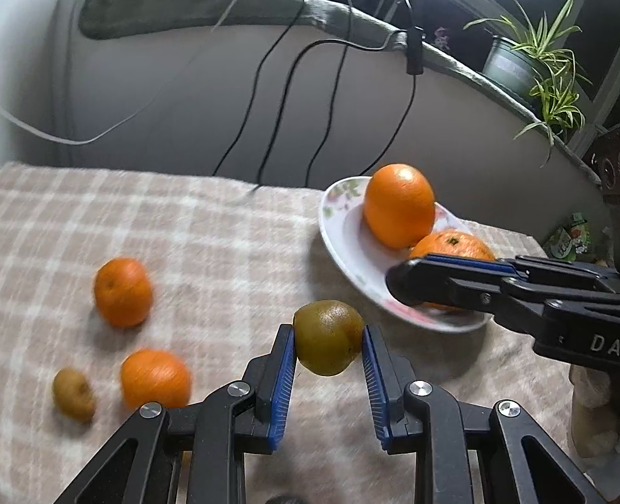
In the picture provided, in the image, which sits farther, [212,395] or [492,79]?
[492,79]

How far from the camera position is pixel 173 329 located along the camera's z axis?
0.158 m

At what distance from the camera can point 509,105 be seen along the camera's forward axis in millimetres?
375

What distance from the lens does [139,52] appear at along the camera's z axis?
259mm

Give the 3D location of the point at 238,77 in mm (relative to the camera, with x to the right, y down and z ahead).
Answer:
(-93, -217, 316)

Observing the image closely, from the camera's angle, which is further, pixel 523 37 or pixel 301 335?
pixel 523 37

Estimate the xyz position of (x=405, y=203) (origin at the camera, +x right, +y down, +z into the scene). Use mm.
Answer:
(76, -39, 226)

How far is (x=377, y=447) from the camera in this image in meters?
0.141

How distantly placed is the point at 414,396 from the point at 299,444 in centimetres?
9.5

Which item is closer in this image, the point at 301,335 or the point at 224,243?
the point at 301,335

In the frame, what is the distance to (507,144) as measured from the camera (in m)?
0.437

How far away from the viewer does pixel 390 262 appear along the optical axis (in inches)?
9.84

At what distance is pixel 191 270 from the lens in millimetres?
190

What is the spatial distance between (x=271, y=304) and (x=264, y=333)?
0.073 ft

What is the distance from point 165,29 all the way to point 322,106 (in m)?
0.235

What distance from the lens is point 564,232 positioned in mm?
625

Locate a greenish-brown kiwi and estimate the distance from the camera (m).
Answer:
(328, 336), 0.108 m

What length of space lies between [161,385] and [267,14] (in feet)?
1.193
